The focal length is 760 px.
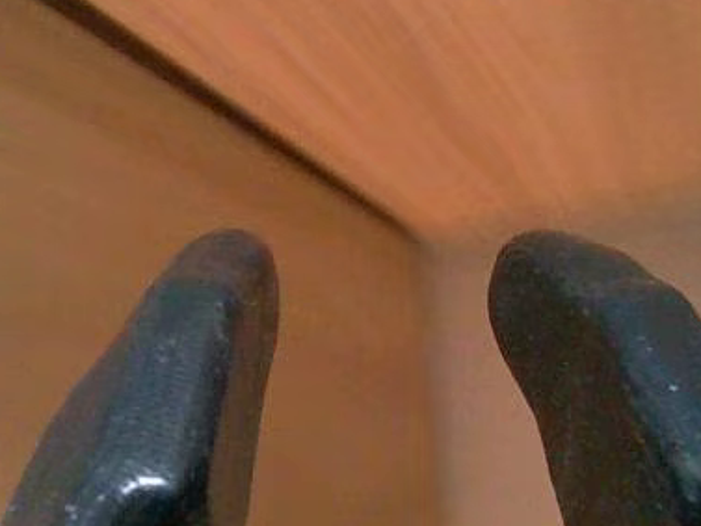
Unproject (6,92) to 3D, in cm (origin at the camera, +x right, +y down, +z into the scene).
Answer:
(-11.9, -5.9, 25.5)

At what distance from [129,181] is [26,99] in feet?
0.19

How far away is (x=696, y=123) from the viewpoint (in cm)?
47.6

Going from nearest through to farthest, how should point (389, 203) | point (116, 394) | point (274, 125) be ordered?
1. point (116, 394)
2. point (274, 125)
3. point (389, 203)

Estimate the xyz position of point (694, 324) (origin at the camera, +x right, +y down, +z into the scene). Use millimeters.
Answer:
(31, 5, 68)

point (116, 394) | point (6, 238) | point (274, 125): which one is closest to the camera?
point (116, 394)

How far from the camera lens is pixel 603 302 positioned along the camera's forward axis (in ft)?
0.24

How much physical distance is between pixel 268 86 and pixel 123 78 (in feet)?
0.28

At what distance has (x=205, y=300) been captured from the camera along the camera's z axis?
0.07 meters

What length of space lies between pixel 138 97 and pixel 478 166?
10.88 inches

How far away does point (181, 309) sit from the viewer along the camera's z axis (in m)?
0.07

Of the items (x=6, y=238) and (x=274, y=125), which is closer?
(x=6, y=238)

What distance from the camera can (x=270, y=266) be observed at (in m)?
0.09

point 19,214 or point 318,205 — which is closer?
point 19,214

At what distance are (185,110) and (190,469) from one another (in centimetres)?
31.4

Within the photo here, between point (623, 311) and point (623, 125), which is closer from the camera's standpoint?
point (623, 311)

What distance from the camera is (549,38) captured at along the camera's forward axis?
1.155 ft

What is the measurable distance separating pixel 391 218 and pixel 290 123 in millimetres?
205

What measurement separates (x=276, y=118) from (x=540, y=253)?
342mm

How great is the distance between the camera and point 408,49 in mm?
353

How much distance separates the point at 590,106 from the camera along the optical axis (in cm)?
43.7

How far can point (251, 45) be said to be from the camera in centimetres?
33.7

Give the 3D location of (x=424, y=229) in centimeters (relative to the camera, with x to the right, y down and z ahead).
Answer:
(6.6, -3.0, 67.3)
